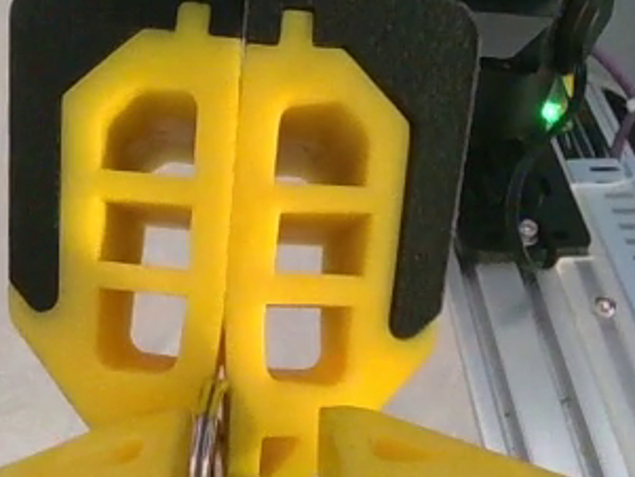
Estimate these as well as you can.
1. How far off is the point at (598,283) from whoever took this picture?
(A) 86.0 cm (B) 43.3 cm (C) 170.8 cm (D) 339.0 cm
(B) 43.3 cm
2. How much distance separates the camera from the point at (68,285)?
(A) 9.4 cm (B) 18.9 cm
(A) 9.4 cm
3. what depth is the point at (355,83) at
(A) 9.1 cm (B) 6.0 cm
(A) 9.1 cm
